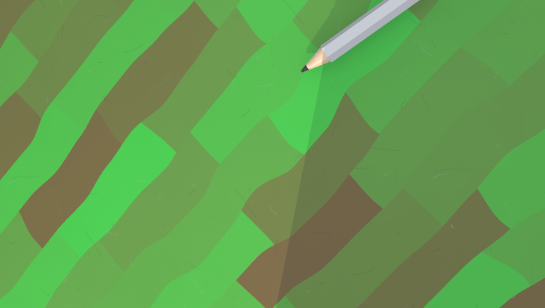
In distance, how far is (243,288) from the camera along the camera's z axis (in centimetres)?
29.3

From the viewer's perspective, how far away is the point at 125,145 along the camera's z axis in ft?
1.006

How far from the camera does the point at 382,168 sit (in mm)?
272

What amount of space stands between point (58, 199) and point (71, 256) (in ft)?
0.113

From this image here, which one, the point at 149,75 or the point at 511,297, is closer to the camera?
the point at 511,297

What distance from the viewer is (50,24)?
315 mm

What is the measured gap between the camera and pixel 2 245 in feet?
1.083

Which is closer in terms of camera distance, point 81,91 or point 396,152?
point 396,152

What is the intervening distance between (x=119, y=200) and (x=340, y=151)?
131 mm

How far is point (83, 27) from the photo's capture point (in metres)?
0.310

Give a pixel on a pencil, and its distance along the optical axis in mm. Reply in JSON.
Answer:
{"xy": [358, 31], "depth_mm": 262}

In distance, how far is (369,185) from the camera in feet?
0.899

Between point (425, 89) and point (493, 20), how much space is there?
0.147ft

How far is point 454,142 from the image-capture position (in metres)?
0.263

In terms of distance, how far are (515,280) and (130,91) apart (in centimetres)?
22.5

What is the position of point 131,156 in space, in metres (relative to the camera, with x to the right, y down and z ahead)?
(-0.081, 0.001, 0.306)

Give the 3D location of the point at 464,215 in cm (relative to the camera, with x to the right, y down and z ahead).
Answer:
(9.4, 3.0, 26.3)

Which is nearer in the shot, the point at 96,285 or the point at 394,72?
the point at 394,72
